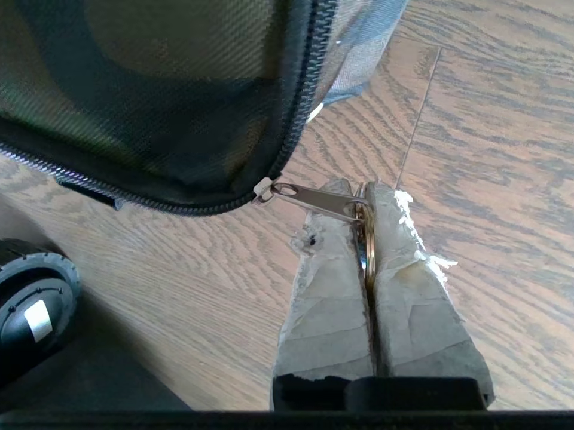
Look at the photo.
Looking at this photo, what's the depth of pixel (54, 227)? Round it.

47 centimeters, roughly.

